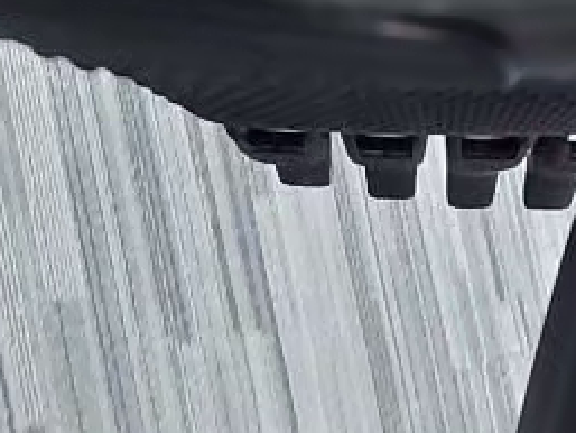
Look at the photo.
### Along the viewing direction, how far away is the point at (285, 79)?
Roughly 6.8 cm from the viewpoint.

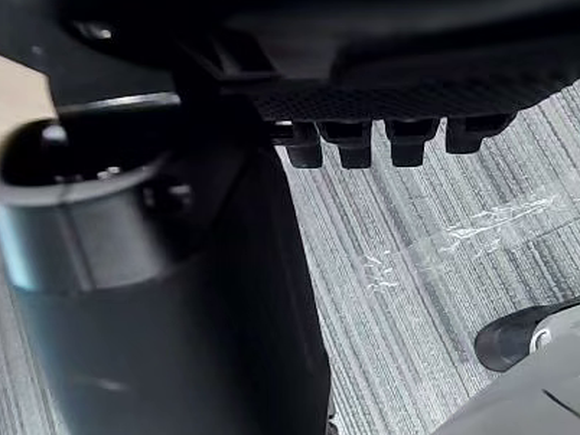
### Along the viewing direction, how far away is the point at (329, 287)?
Roughly 60.9 cm from the viewpoint.

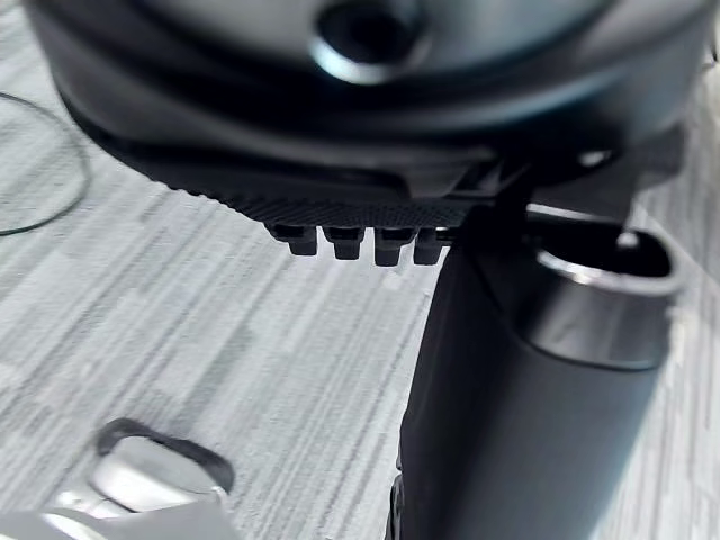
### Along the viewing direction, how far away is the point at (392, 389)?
Roughly 66.6 cm from the viewpoint.

